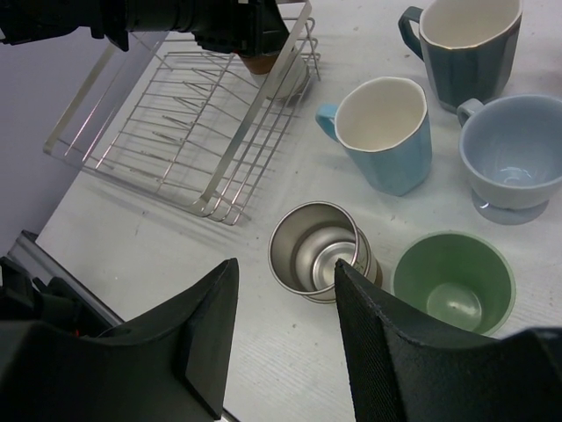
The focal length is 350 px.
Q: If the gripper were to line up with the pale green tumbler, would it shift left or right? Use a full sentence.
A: From the hand's current position, the pale green tumbler is to the right.
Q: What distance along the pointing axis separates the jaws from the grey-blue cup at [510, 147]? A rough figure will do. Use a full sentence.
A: Projected onto the approach axis, the distance from the fingertips to the grey-blue cup at [510, 147] comes to 16 centimetres.
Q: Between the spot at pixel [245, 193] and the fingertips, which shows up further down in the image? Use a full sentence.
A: In the image, the fingertips appear further down.
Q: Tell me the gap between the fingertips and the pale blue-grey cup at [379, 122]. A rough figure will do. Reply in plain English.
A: Distance from the fingertips to the pale blue-grey cup at [379, 122]: 23 centimetres.
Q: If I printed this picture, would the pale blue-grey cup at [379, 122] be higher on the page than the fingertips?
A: Yes.
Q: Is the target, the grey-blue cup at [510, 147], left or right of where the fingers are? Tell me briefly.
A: The grey-blue cup at [510, 147] lies to the gripper's right.
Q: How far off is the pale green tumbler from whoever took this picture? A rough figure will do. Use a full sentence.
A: Measured from the camera, the pale green tumbler is 30 centimetres away.
